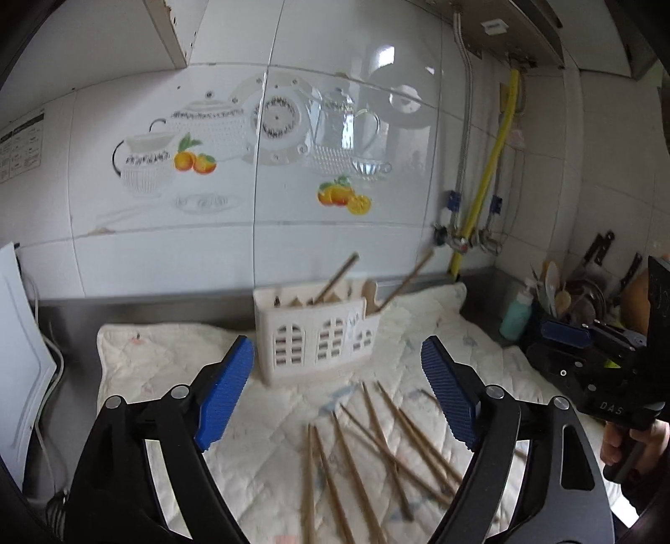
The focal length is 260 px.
range to the surface at 239,427 (centimeters) = 28
farther from camera (the surface at 415,289 vs the surface at 277,191) = surface at 415,289
the surface at 305,338 or the surface at 504,164 farther away = surface at 504,164
distance camera to the surface at 462,404 (centimeters) = 7
the surface at 320,440 distance from lens (centimeters) = 28
point-to-point distance the surface at 462,404–the surface at 277,191 (centimeters) = 37
distance the surface at 305,338 to the surface at 504,164 (centimeters) = 65
